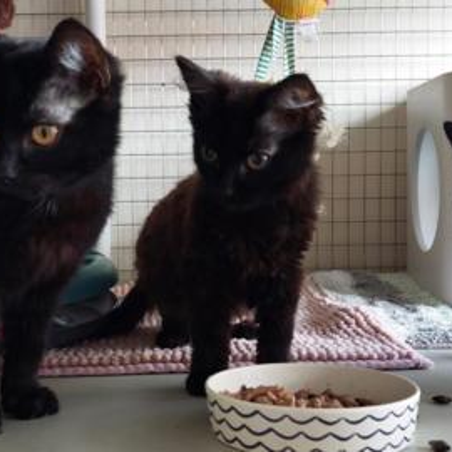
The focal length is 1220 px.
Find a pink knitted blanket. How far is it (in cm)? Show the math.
Position in the image: (308, 344)
Edges: (44, 360), (419, 354)
Span in the image = sqrt((419 - 44)**2 + (360 - 354)**2) = 375 px
Physical span ~ 33.0 cm
Depth = focal length * physical span / span in the image = 1220 * 33.0 / 375 = 107.4 cm
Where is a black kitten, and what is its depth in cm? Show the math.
Position in the image: (233, 221)
Edges: (190, 392), (267, 84)
Span in the image = sqrt((267 - 190)**2 + (392 - 84)**2) = 317 px
Physical span ~ 24.0 cm
Depth = focal length * physical span / span in the image = 1220 * 24.0 / 317 = 92.4 cm
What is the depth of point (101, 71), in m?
0.830
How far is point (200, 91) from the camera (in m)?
0.897
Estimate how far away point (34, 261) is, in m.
0.851
